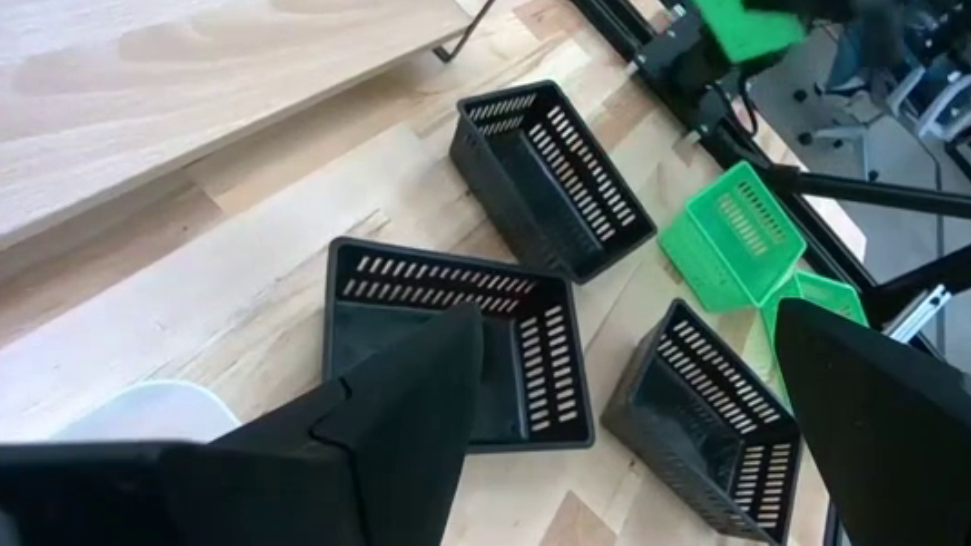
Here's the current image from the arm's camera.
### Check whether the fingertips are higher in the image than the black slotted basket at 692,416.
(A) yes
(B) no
(A) yes

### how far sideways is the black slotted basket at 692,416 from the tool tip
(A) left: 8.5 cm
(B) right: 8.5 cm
(B) right: 8.5 cm

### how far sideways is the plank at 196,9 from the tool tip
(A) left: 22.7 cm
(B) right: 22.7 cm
(A) left: 22.7 cm

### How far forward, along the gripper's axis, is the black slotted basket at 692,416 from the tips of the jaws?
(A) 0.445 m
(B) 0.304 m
(B) 0.304 m

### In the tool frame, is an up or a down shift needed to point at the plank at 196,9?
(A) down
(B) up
(B) up

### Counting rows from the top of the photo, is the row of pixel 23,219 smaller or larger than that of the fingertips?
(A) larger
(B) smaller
(B) smaller

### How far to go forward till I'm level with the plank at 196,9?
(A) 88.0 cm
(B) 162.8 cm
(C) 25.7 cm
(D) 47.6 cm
(C) 25.7 cm

